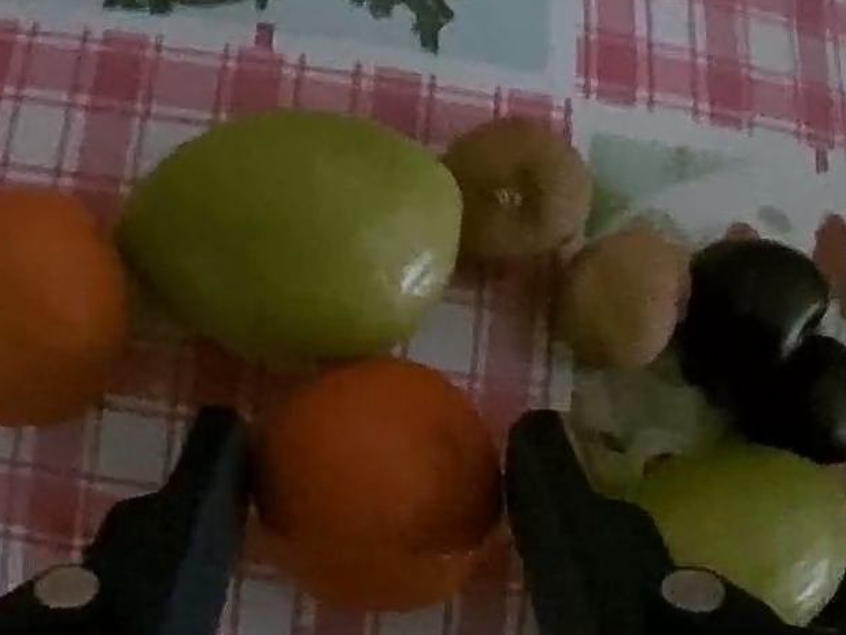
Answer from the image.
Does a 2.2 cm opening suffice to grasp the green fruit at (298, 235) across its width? no
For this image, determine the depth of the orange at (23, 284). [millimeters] 111 mm
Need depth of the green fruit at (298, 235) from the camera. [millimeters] 117 mm
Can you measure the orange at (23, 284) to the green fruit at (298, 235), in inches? 1.6 in
